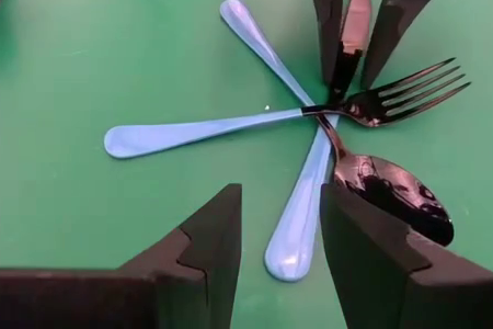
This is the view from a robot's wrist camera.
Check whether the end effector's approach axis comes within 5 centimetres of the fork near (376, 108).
no
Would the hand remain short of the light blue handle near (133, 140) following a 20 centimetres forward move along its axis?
no
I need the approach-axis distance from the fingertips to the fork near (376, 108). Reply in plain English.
Still 11.0 centimetres.
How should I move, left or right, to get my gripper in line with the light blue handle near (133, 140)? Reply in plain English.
Left!
